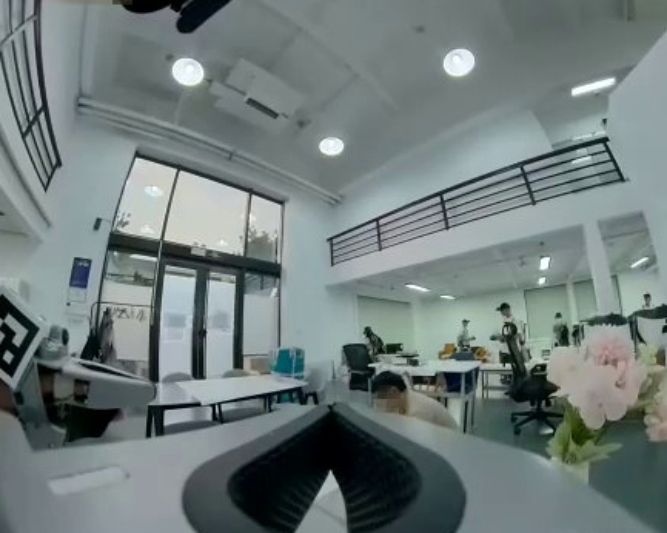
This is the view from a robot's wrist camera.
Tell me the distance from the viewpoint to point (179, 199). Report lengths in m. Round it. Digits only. 4.0
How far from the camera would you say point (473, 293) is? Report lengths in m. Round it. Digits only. 5.3
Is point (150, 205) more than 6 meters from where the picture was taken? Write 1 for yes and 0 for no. 0
